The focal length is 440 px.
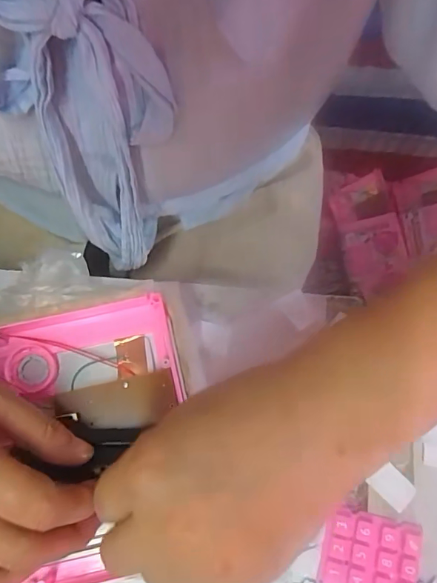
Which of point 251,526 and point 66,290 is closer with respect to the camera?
point 251,526

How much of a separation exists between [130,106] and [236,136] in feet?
0.208

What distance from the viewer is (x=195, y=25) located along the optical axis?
0.207 m

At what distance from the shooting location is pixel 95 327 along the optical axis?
0.285 meters

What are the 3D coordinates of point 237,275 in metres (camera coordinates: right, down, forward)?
(0.016, -0.012, 0.385)

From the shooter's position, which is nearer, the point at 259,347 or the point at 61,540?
the point at 61,540

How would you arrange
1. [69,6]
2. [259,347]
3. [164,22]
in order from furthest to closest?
1. [259,347]
2. [164,22]
3. [69,6]

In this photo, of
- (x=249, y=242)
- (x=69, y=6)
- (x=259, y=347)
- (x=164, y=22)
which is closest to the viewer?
(x=69, y=6)

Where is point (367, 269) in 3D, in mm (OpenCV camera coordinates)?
(323, -43, 970)

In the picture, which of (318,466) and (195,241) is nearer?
(318,466)

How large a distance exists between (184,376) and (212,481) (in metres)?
0.126

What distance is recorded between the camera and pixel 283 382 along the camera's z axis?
0.175 meters

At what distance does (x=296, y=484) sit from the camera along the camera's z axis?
0.510 feet

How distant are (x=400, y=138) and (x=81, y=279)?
87.4 centimetres

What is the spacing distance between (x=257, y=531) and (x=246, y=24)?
205 millimetres

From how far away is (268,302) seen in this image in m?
0.328

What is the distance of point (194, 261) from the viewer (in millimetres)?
392

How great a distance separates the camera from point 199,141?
0.852 feet

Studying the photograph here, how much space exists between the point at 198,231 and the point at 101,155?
14.6cm

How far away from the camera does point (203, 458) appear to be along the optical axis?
15.0cm

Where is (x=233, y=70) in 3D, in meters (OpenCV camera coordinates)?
(0.007, -0.102, 0.220)

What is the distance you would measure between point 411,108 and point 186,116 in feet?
1.817

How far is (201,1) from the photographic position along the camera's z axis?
19.9 centimetres
